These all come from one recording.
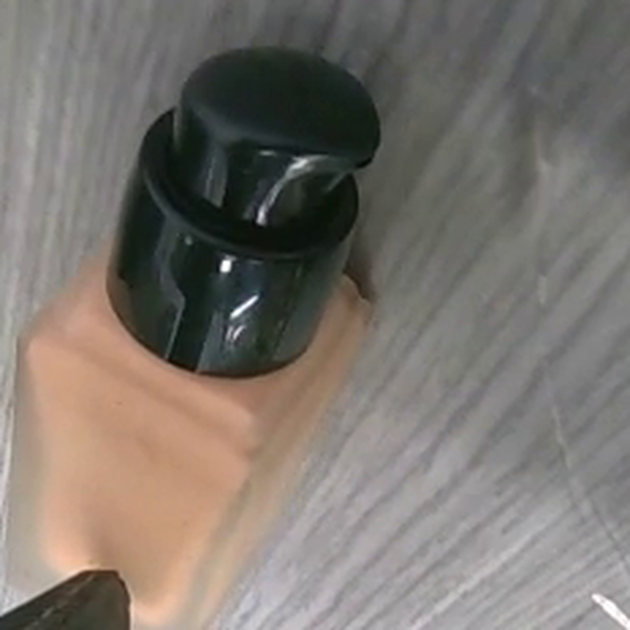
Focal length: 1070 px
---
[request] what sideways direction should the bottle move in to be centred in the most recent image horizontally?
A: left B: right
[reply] B
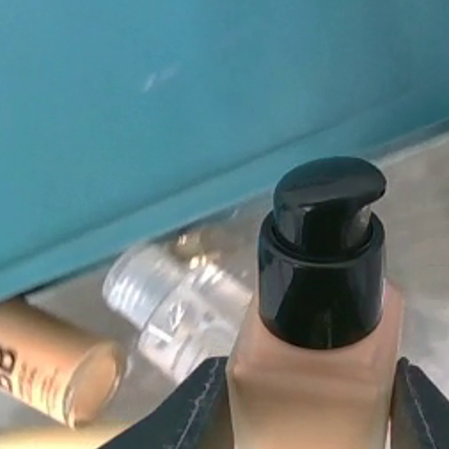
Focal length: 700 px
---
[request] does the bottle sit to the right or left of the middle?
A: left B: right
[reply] B
